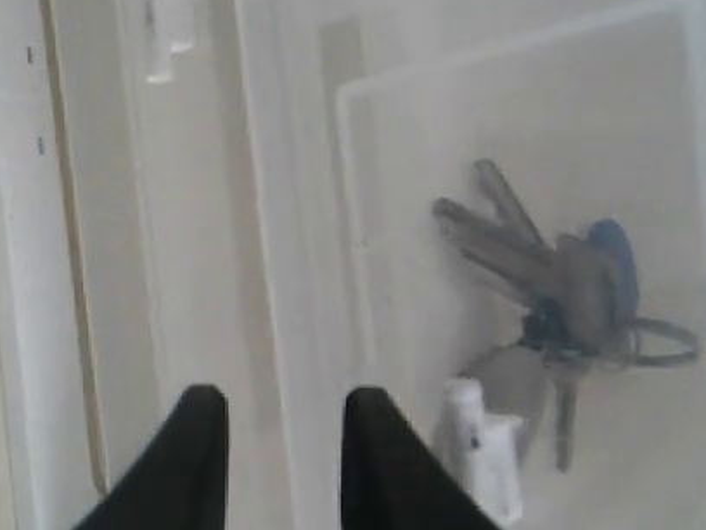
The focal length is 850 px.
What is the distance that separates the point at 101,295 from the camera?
0.273m

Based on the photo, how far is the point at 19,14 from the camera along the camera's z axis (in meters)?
0.262

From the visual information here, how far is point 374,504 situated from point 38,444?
0.197 m

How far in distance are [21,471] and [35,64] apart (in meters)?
0.126

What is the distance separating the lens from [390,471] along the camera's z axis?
0.308ft

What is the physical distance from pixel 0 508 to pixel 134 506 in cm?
19.5

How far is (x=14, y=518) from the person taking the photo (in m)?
0.257

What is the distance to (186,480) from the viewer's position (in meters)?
0.090

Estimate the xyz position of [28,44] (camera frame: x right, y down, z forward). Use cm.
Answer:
(-10.3, -7.0, 26.3)

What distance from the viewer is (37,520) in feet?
0.852

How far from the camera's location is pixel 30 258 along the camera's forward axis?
0.262 meters

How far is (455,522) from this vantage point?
0.279ft

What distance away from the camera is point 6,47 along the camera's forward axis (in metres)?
0.259

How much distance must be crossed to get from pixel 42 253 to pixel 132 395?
0.054 metres

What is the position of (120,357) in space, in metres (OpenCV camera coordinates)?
(-0.075, 0.030, 0.273)

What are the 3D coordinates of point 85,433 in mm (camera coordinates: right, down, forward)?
(-85, 54, 272)
